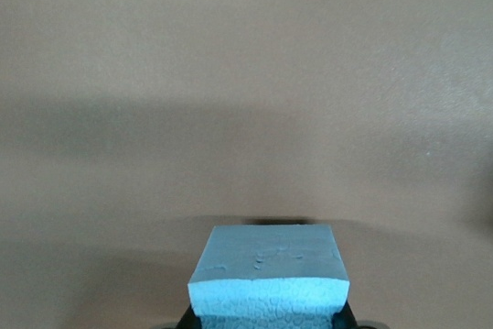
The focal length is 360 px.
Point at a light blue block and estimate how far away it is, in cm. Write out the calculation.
Pixel: (269, 286)
Edges: (192, 307), (341, 307)
Size in pixels = 341 − 192 = 149 px
Actual size ≈ 5.5 cm
Distance = focal length × actual size / size in pixels = 360 × 5.5 / 149 = 13.3 cm
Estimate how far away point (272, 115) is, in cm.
19.5
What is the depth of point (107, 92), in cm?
19.5
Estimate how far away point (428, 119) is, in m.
0.194
